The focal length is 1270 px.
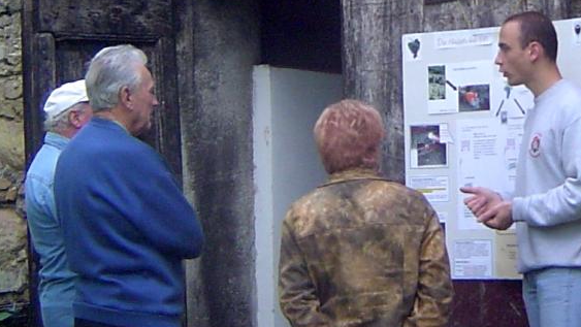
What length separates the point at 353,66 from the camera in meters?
5.09

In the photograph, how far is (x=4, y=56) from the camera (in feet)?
20.6

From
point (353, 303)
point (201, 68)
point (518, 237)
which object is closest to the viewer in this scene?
point (353, 303)

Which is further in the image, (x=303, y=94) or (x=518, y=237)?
(x=303, y=94)

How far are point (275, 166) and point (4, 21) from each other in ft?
5.09

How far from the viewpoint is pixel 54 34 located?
5138 millimetres

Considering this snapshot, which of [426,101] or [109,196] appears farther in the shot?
[426,101]

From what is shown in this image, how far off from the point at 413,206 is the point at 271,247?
2.48 metres

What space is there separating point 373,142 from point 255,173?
2434 mm

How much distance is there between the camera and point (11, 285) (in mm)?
6262

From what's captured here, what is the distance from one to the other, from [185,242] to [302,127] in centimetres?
274

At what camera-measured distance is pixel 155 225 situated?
12.1ft

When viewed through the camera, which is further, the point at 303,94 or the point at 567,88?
the point at 303,94

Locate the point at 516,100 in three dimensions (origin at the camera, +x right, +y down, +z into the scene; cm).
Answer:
(83, -23, 470)

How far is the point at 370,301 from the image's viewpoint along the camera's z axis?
357 centimetres

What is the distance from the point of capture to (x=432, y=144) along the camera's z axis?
4853mm

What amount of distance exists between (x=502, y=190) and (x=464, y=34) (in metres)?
0.61

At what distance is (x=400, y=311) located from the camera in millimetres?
3575

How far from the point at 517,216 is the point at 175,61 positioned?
212 centimetres

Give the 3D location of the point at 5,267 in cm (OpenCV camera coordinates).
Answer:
(-142, 52, 628)

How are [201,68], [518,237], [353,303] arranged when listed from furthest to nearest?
[201,68] → [518,237] → [353,303]

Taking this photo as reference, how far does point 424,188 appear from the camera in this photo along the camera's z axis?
16.0 ft

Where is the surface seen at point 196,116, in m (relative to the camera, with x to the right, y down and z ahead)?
(-0.43, -0.22, 5.79)
